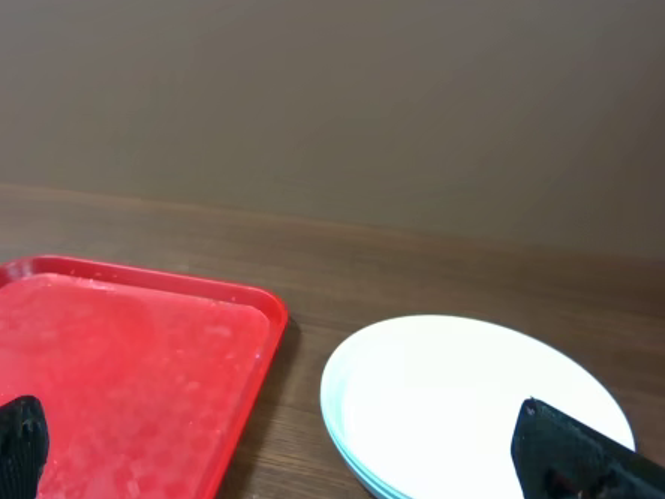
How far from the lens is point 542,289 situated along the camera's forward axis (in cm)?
52.6

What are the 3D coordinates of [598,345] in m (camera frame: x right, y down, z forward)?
(0.228, 0.083, 0.446)

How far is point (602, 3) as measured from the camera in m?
0.48

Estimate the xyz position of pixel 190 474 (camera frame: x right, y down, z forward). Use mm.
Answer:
(-85, 135, 284)

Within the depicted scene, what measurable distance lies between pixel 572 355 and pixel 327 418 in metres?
0.23

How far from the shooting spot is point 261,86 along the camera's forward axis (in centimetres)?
56.2

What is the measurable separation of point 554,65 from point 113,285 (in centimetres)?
49.1

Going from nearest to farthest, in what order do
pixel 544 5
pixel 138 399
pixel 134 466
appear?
1. pixel 134 466
2. pixel 138 399
3. pixel 544 5

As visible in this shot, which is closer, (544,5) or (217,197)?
(544,5)

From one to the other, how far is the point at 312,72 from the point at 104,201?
33.7cm

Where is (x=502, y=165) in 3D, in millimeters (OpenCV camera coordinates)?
(187, -94, 563)

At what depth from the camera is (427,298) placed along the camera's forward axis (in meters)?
0.49

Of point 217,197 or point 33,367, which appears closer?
point 33,367

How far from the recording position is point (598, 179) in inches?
21.82

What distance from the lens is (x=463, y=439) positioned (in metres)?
0.33

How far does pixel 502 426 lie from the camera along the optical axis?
1.129 feet

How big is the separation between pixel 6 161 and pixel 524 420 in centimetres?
79.0

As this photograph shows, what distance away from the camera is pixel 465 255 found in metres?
0.58

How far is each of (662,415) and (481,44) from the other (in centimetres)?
36.4

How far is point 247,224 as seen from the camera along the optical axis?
2.018 feet

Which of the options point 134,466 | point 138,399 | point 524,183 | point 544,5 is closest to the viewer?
point 134,466

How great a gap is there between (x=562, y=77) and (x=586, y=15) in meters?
0.06
